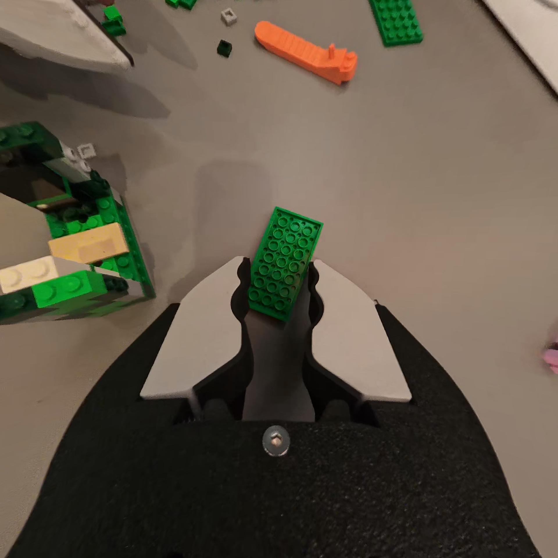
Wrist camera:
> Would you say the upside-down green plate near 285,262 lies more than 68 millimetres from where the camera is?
yes
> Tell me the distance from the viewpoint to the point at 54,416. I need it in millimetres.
122 millimetres
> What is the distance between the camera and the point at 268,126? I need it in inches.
6.3 inches
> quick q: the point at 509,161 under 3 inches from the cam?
no
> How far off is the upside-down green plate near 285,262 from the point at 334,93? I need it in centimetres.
13.2 centimetres
